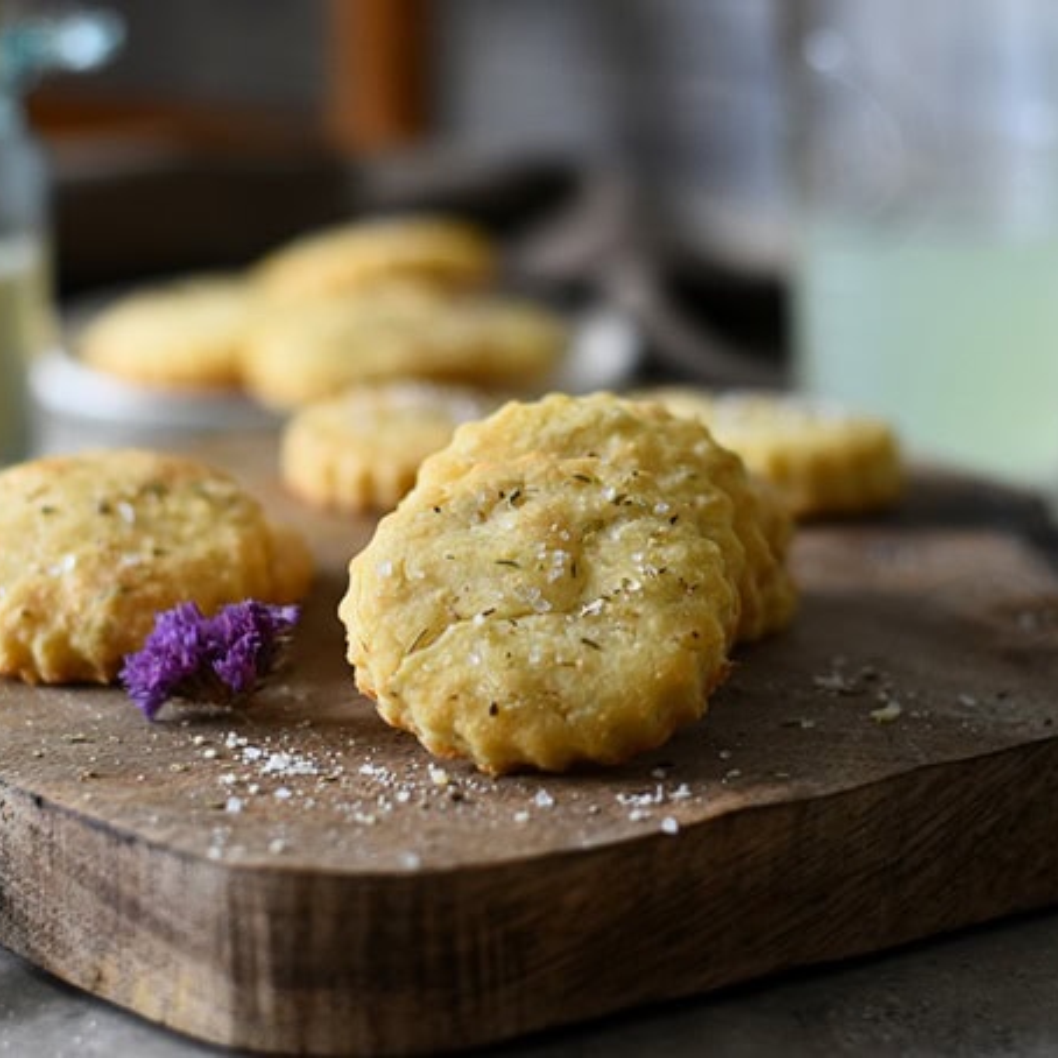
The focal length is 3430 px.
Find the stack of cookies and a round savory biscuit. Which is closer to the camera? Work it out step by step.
Stack of cookies: pixel (336, 320), depth: about 78.1 cm
Round savory biscuit: pixel (539, 614), depth: about 47.7 cm
Compare the depths: 47.7 < 78.1
Closer: round savory biscuit
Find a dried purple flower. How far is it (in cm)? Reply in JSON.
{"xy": [206, 653], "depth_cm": 49.4}
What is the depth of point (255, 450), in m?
0.66
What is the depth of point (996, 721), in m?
0.50
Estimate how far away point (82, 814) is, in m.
0.46
